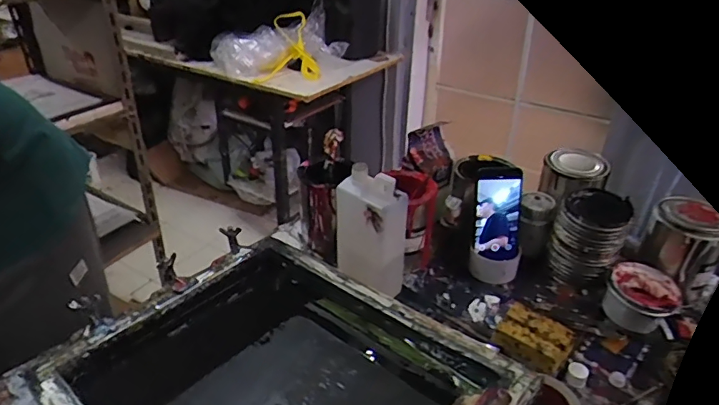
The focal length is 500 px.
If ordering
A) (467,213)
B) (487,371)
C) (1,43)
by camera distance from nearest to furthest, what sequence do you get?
(487,371), (467,213), (1,43)

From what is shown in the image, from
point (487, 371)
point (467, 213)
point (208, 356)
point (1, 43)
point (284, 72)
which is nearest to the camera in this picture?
point (487, 371)

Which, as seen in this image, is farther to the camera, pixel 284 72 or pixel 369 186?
pixel 284 72

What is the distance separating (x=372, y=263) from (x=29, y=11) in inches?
56.32

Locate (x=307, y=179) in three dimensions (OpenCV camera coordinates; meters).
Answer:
(-0.087, -0.038, 0.836)

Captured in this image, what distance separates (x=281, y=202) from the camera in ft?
6.979

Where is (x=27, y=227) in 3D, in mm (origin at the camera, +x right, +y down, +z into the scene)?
(-538, 41, 805)

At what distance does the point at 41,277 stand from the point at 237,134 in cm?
166.5

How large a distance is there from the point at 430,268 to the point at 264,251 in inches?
11.10

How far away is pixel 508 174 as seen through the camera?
2.600 ft

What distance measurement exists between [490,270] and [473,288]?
1.63 inches

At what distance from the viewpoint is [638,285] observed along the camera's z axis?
2.452ft

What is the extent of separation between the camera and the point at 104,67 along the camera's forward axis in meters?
1.428

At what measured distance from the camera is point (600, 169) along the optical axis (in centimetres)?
84.6

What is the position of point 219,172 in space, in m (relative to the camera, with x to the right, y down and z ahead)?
(-0.705, -0.150, 2.504)

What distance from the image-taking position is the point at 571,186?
834 millimetres

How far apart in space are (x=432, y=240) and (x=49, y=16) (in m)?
1.324

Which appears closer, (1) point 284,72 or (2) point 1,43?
(1) point 284,72

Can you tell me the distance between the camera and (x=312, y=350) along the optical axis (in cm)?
68.4

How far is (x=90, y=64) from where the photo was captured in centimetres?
146.0

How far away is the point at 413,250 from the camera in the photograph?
817mm

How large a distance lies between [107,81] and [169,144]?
123.3 cm

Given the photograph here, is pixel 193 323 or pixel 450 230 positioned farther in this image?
pixel 450 230
